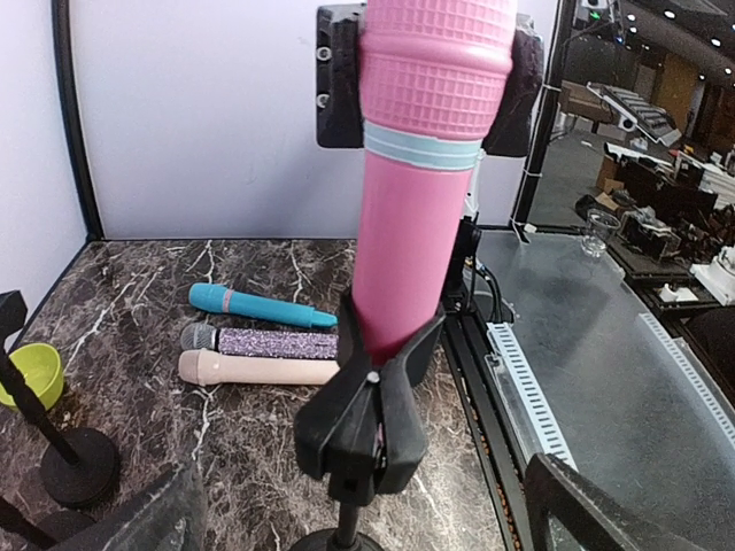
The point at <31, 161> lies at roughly 53.7 centimeters from the camera.
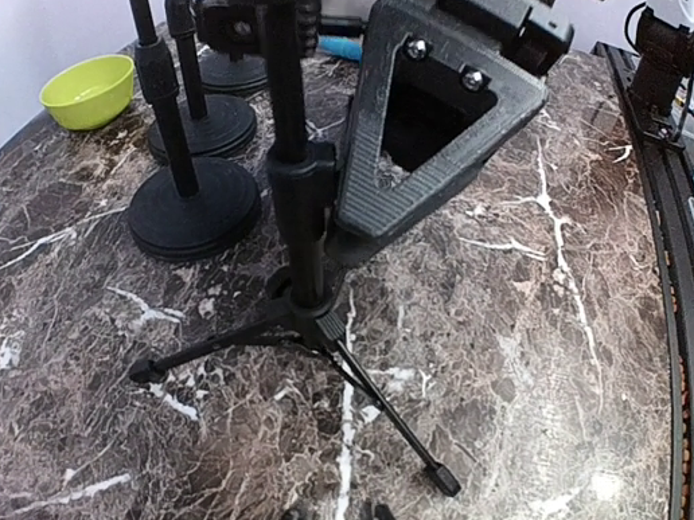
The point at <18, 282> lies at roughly 30.9 centimeters from the camera.
